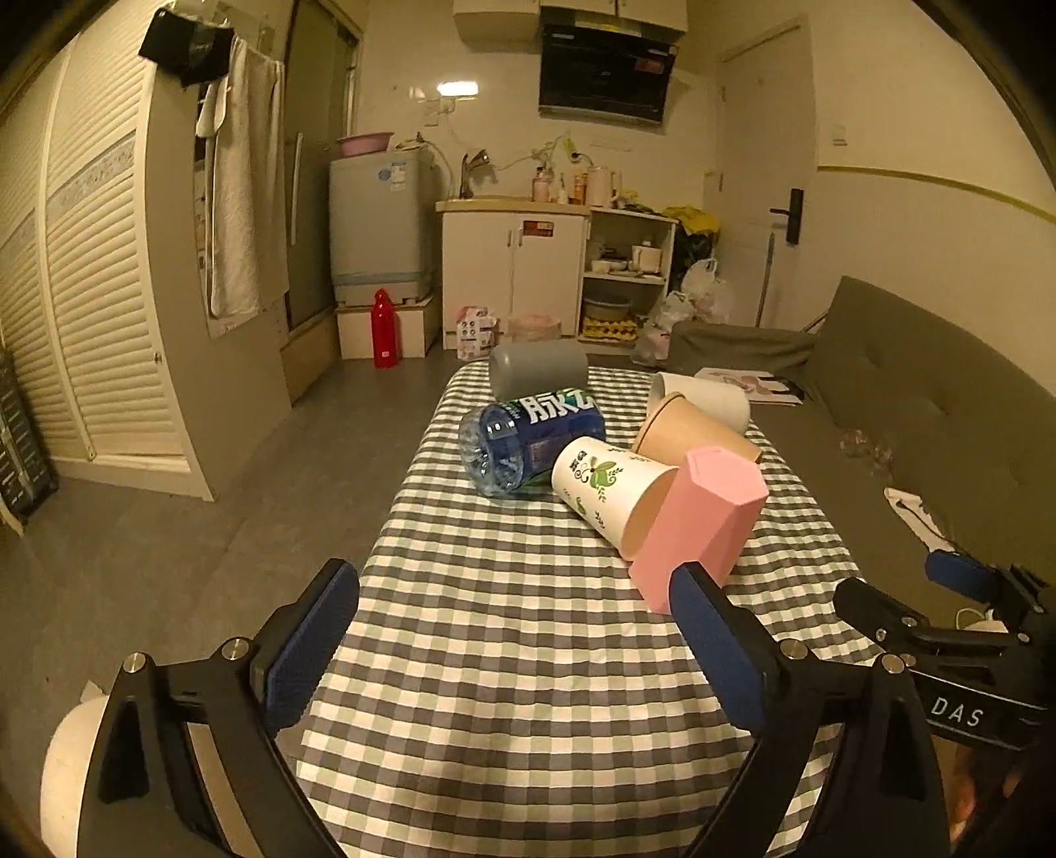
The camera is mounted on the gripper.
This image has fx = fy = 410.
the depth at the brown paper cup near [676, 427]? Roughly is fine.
29 centimeters.
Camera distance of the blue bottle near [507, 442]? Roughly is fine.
30 centimeters.
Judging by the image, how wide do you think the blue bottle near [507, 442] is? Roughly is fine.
6 centimeters.
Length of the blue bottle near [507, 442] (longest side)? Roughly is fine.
12 centimeters.
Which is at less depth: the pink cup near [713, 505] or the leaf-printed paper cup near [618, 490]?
The pink cup.
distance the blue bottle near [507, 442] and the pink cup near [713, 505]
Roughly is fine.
15 centimeters.
